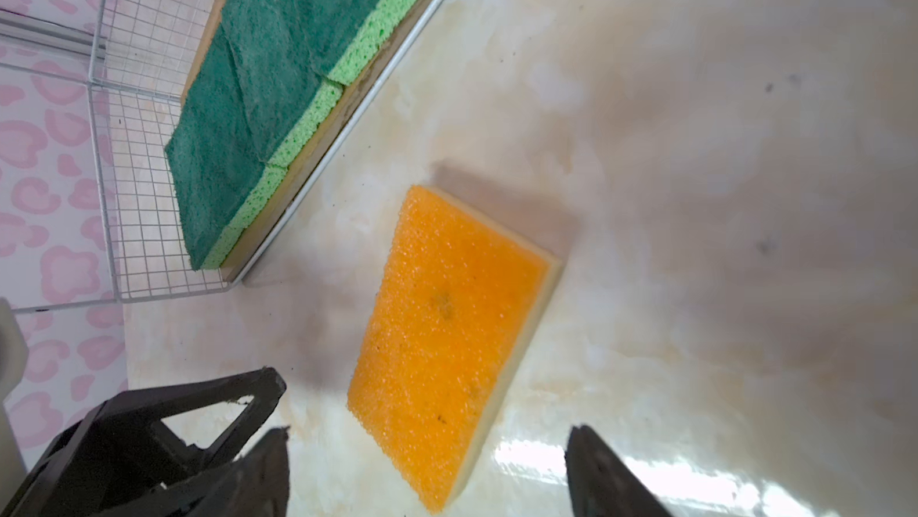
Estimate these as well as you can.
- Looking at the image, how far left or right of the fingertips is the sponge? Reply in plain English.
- Best guess: 1.2 centimeters right.
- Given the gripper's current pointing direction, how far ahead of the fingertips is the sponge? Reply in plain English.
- 5.9 centimeters in the pointing direction.
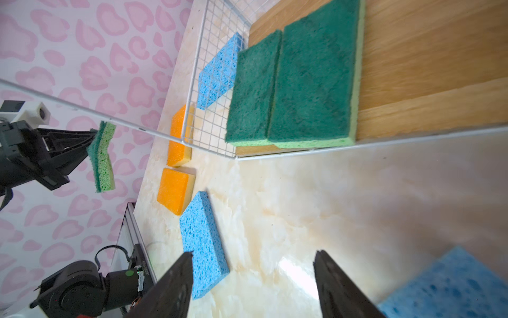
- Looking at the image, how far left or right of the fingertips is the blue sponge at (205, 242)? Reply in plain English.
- Best guess: 6.3 centimeters left.
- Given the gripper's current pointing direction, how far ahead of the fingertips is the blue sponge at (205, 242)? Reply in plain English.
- 11.0 centimeters in the pointing direction.
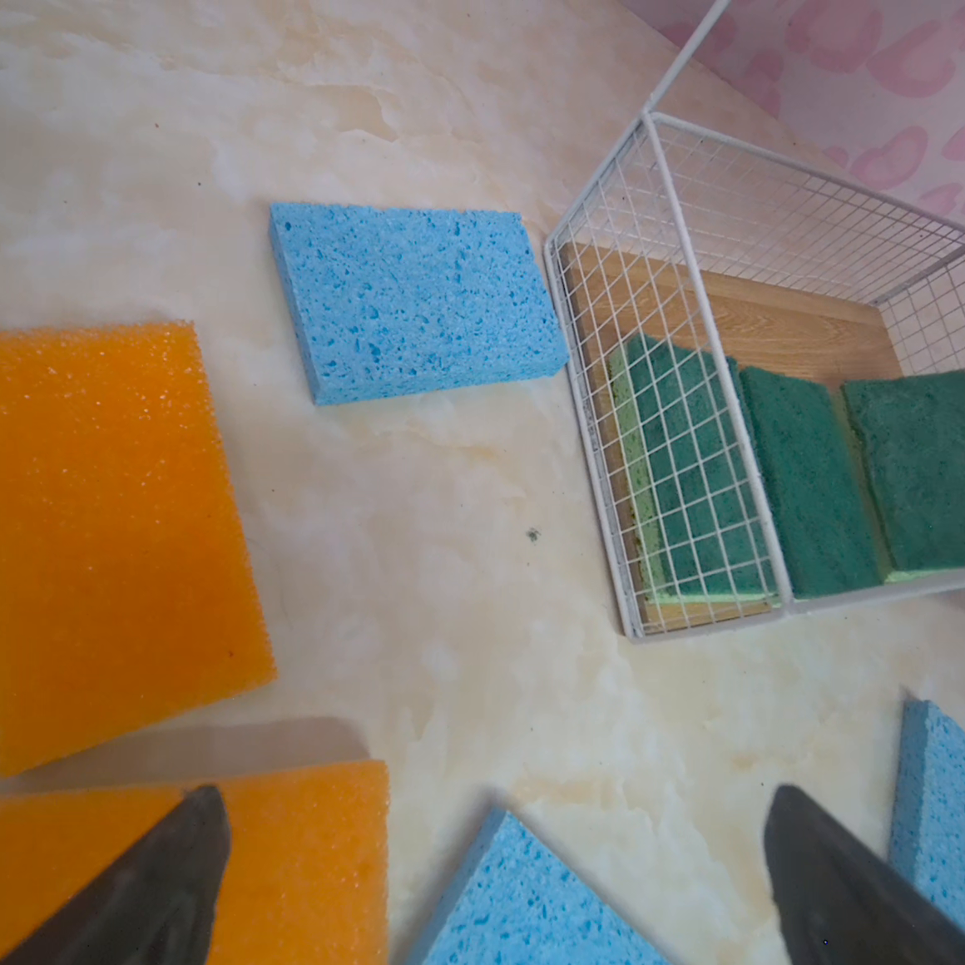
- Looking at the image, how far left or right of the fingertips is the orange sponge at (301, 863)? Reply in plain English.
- Best guess: 5.2 centimeters left.
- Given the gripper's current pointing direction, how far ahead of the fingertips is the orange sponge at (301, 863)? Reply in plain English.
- 3.8 centimeters in the pointing direction.
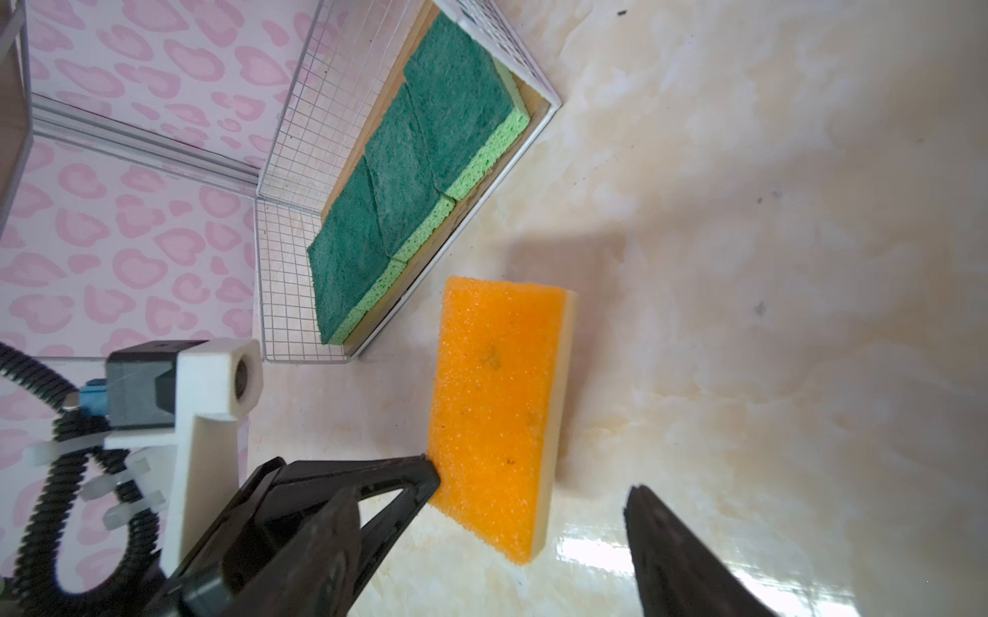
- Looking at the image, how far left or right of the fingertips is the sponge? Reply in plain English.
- Best guess: 0.2 centimeters right.
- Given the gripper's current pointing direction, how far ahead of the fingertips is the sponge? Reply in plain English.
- 6.6 centimeters in the pointing direction.
